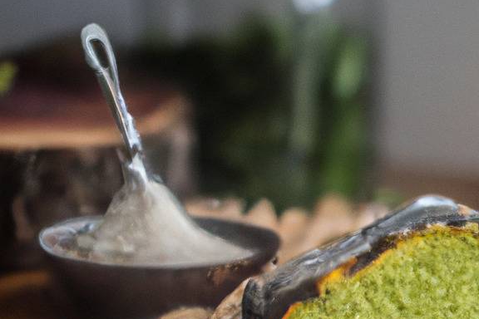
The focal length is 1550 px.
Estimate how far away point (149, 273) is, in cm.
56.8
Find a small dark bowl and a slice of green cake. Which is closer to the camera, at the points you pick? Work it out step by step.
Small dark bowl: pixel (152, 281), depth: about 56.8 cm
Slice of green cake: pixel (410, 315), depth: about 50.8 cm
Depths: 50.8 < 56.8
Closer to the camera: slice of green cake
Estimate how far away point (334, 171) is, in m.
0.943
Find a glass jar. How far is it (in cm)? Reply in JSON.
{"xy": [267, 36], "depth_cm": 93.2}
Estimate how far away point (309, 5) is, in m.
0.947
